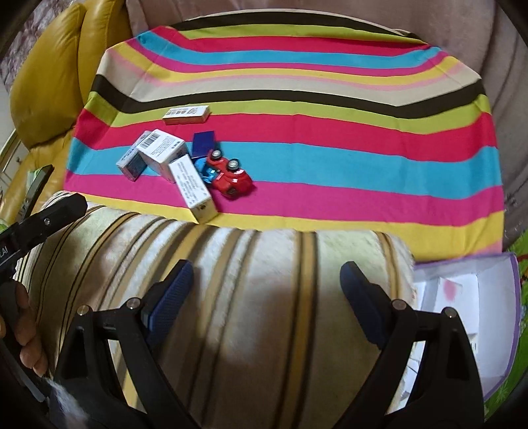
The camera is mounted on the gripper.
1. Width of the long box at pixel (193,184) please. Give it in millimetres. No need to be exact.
about 24mm
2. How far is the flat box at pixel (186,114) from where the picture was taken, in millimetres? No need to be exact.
about 281mm
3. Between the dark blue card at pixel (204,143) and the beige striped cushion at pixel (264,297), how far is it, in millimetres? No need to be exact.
about 191mm
